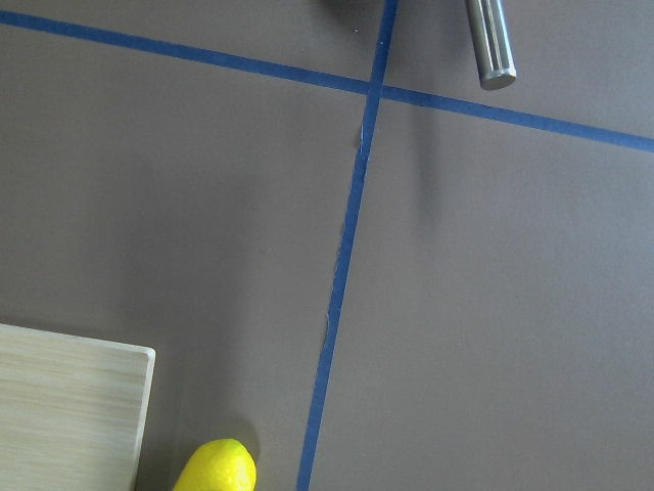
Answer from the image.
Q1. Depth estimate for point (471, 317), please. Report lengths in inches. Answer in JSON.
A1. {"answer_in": 15}

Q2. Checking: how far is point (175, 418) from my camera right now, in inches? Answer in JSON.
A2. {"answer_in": 14}

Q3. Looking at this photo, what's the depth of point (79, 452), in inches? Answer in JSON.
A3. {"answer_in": 14}

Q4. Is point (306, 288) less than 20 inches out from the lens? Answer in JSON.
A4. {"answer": true}

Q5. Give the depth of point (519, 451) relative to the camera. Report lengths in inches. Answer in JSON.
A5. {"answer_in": 15}

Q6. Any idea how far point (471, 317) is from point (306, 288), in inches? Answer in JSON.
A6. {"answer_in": 5}

